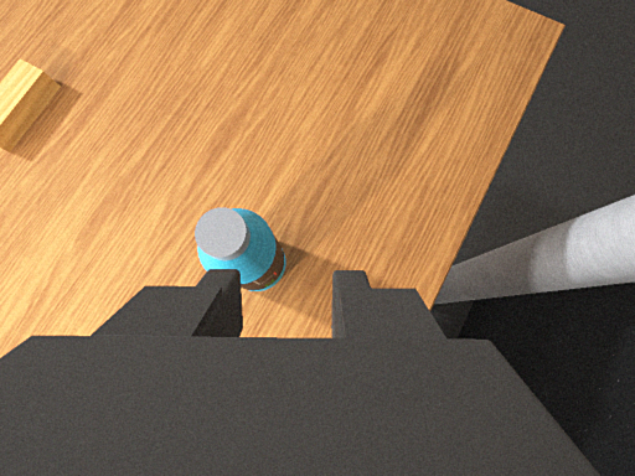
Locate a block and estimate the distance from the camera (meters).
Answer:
(22, 101), 0.345 meters

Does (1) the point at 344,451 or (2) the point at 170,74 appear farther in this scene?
(2) the point at 170,74

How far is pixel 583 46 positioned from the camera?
1.452 m

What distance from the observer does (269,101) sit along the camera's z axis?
36.5 centimetres

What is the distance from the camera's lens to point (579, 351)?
64.3cm

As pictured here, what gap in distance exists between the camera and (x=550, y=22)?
381 mm

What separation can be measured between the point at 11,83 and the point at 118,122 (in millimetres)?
100

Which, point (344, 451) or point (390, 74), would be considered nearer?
point (344, 451)

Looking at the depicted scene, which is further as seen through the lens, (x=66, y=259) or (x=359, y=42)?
(x=359, y=42)

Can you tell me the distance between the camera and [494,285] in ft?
2.109

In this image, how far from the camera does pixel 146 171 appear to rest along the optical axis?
35.0 centimetres

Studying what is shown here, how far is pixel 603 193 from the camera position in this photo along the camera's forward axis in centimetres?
131.7

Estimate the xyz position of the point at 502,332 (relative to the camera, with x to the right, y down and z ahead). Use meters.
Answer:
(0.486, 0.249, 0.939)

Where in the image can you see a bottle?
(241, 247)

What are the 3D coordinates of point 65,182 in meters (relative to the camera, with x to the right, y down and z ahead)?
(-0.246, -0.054, 0.349)

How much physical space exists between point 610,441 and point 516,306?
466mm

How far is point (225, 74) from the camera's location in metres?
0.373

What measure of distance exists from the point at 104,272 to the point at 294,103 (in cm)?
24.3

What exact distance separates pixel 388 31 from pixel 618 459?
61.6 centimetres
